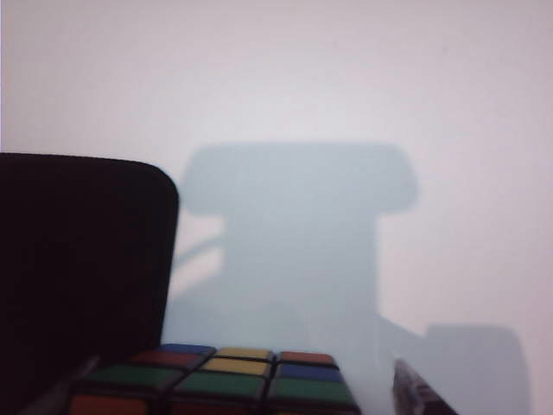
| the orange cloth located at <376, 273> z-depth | Orange cloth not visible. |
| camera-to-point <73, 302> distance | 135 millimeters. |
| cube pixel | <217, 380> |
